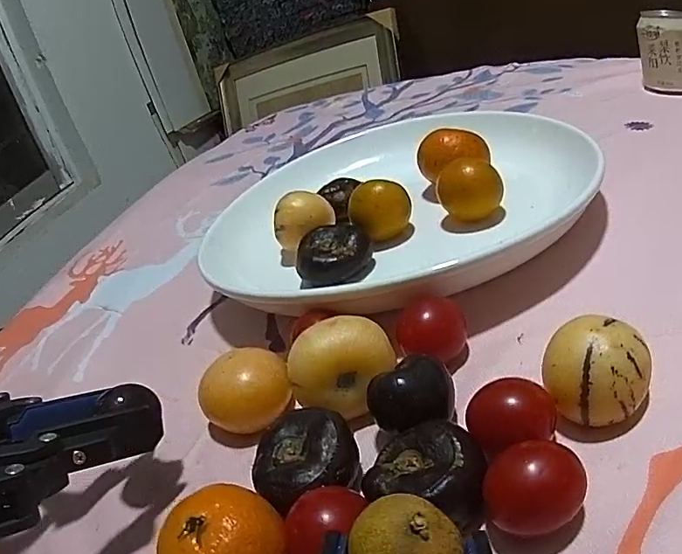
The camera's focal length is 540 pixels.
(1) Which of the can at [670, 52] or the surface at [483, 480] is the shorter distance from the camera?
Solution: Should be the surface at [483, 480].
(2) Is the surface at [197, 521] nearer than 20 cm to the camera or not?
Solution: Yes.
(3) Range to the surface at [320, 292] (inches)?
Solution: Maybe 9.3 in.
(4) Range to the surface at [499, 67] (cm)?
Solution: It's about 69.3 cm away.
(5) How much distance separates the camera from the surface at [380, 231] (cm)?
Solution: It's 31.3 cm away.
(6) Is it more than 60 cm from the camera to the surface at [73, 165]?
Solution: Yes.
